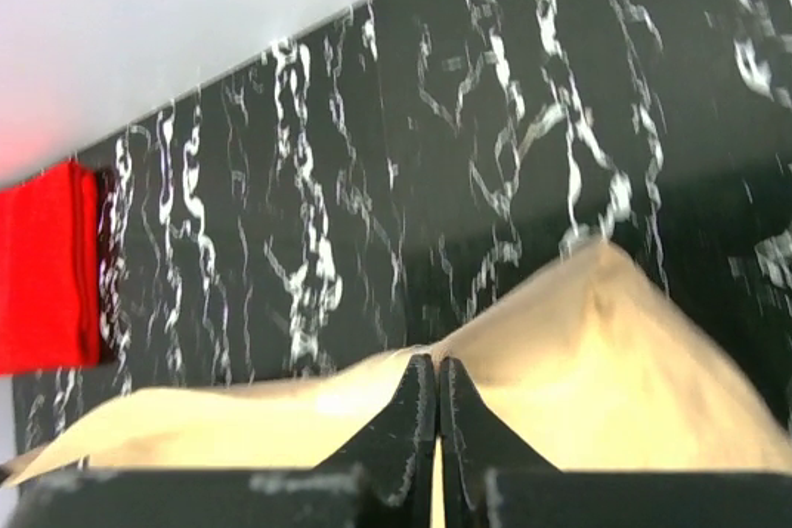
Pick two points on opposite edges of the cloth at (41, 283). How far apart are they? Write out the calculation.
Real span ~ 20.5 cm
Edges: (31, 180), (50, 367)
Span in the image = sqrt((50 - 31)**2 + (367 - 180)**2) = 188 px
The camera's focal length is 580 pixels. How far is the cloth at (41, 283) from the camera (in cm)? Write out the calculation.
Distance from the camera = focal length * real span / span in the image = 580 * 20.5 / 188 = 63.2 cm
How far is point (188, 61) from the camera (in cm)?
47.0
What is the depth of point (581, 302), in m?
0.321
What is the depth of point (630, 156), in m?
0.321
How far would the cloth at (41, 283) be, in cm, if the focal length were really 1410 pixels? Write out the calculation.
Distance from the camera = focal length * real span / span in the image = 1410 * 20.5 / 188 = 153.8 cm
